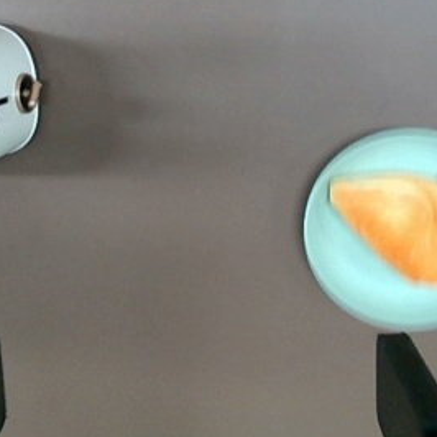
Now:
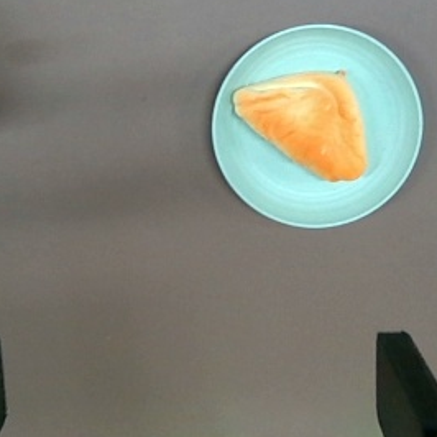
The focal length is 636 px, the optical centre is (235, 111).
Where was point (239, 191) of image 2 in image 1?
[320, 276]
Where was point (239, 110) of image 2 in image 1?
[334, 200]
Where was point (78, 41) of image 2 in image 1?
[188, 107]
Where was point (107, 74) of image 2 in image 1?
[211, 142]
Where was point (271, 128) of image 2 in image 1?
[363, 224]
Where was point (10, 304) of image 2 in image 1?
[83, 338]
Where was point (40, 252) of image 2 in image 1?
[119, 295]
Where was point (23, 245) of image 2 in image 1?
[105, 286]
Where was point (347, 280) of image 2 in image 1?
hidden
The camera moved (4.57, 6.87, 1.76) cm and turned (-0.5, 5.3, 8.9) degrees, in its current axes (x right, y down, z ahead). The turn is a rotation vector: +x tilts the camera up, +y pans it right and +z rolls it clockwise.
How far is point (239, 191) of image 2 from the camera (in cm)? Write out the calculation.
Match in image 1: (320, 276)
Lens distortion: small
Corrected for the turn = (320, 276) rotated by (0.5, -5.3, -8.9) degrees = (285, 258)
Disparity in y = 258 - 191 = 67 px
Pixels from centre = 258 - 111 = 147 px
Depth = (focal length * move down - pixels from centre * move ahead) / disparity = (636 * 6.87 - 147 * 1.76) / 67 = (4369.32 - 258.72) / 67 = 4110.6 / 67 = 61.4 cm
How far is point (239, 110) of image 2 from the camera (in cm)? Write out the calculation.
Match in image 1: (334, 200)
Lens distortion: small
Corrected for the turn = (334, 200) rotated by (0.5, -5.3, -8.9) degrees = (287, 182)
Disparity in y = 182 - 110 = 72 px
Pixels from centre = 182 - 111 = 71 px
Depth = (focal length * move down - pixels from centre * move ahead) / disparity = (636 * 6.87 - 71 * 1.76) / 72 = (4369.32 - 124.96) / 72 = 4244.36 / 72 = 58.9 cm
